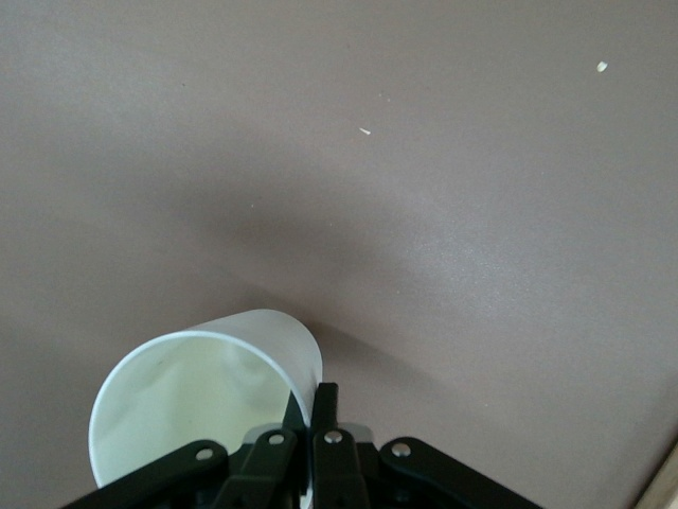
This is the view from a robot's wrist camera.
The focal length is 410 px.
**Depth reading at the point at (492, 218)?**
21.8 cm

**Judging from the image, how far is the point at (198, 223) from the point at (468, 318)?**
15.7 cm

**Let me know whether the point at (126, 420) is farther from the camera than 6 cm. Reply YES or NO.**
YES

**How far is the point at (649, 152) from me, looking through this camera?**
21.2 cm

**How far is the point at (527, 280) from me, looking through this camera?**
21.9 cm

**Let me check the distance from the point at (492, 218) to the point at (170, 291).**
18.1 cm

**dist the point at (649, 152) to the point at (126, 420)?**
27.2 cm

